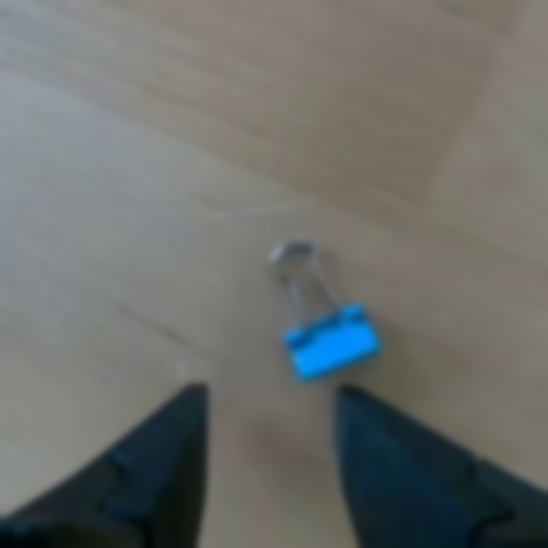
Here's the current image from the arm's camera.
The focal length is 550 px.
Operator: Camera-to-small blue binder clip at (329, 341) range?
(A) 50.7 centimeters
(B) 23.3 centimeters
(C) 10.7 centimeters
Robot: (C)
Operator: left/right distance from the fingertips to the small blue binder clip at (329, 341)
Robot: right 1.0 centimeters
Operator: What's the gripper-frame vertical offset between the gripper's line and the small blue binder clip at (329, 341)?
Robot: up 1.3 centimeters
